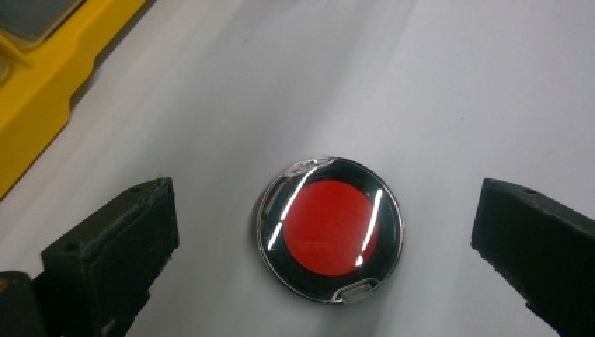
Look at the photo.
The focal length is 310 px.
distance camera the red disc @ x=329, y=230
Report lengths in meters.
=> 0.132 m.
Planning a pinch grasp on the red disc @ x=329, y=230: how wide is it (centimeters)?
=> 4.0 cm.
